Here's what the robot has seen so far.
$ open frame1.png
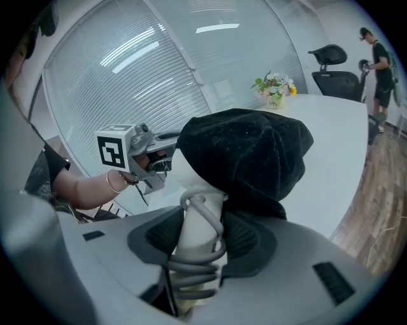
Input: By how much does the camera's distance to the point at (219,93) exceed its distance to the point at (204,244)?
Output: 0.427 metres more distance.
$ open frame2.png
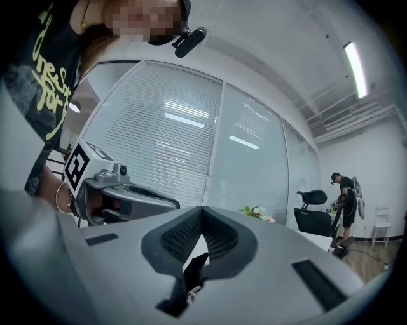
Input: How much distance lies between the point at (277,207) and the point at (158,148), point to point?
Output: Just about 1.308 metres.
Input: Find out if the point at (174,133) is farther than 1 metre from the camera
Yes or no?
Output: no
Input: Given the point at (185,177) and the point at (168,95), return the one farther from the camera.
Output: The point at (168,95), by depth.
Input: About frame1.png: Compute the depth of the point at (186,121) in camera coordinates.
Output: 0.527 metres, roughly.
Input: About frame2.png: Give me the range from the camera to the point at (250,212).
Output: I'd say 0.573 metres.
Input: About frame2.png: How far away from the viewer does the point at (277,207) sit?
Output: Looks like 0.845 metres.
